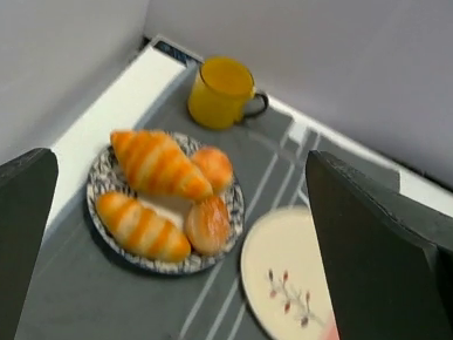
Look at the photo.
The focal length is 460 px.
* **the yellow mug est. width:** 0.112 metres
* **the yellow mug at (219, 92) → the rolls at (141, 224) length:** 0.232 metres
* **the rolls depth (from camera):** 0.546 metres
